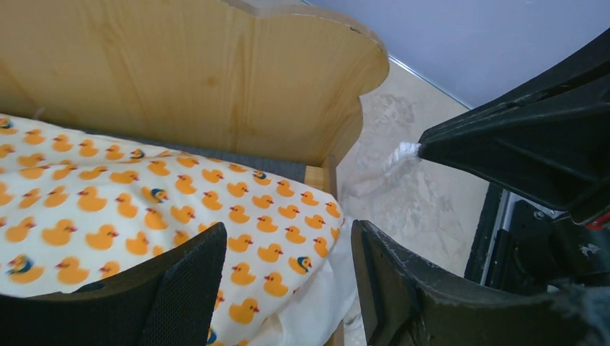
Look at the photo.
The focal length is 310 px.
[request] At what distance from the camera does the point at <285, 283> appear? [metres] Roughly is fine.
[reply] 0.20 metres
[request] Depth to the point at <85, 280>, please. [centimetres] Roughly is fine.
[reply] 18 centimetres
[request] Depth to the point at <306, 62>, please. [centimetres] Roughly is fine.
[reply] 22 centimetres
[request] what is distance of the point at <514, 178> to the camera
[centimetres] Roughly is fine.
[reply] 17 centimetres
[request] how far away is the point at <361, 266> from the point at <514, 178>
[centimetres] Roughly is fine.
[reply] 10 centimetres
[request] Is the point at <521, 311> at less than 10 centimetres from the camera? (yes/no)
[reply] Yes
